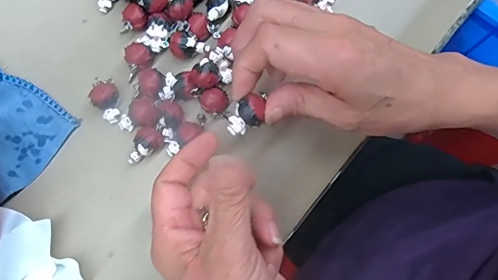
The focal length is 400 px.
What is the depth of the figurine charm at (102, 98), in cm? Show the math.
Edge pixels: (109, 79), (109, 123)
Actual size ≈ 3.2 cm
Size in pixels = 123 - 79 = 44 px
Distance = focal length × actual size / size in pixels = 400 × 3.2 / 44 = 29.1 cm
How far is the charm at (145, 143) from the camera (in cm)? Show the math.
Edge pixels: (127, 160), (162, 135)
Actual size ≈ 3.1 cm
Size in pixels = √((162 - 127)² + (160 - 135)²) = 43 px
Distance = focal length × actual size / size in pixels = 400 × 3.1 / 43 = 28.8 cm
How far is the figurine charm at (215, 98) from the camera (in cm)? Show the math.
Edge pixels: (198, 100), (229, 100)
Actual size ≈ 2.2 cm
Size in pixels = 229 - 198 = 31 px
Distance = focal length × actual size / size in pixels = 400 × 2.2 / 31 = 28.4 cm
